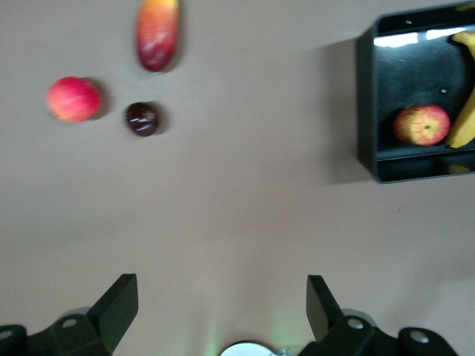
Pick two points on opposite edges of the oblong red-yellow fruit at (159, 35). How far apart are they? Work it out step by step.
Real size ≈ 6.3 cm
Edges: (136, 35), (177, 35)
Size in pixels = 177 − 136 = 41 px
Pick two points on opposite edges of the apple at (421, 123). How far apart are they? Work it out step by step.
Real size ≈ 6.5 cm
Edges: (421, 104), (421, 145)
Size in pixels = 145 − 104 = 41 px
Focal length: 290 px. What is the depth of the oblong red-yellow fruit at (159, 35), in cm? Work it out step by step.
Distance = focal length × real size ÷ size in pixels = 290 × 6.3 ÷ 41 = 44.6 cm
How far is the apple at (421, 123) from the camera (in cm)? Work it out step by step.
Distance = focal length × real size ÷ size in pixels = 290 × 6.5 ÷ 41 = 46.0 cm
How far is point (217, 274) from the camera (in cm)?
62.9
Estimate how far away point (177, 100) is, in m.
0.524
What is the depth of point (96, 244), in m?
0.620
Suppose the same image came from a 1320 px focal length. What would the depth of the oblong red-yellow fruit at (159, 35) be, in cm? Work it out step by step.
Distance = focal length × real size ÷ size in pixels = 1320 × 6.3 ÷ 41 = 202.8 cm
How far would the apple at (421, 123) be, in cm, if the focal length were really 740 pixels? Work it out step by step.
Distance = focal length × real size ÷ size in pixels = 740 × 6.5 ÷ 41 = 117.3 cm
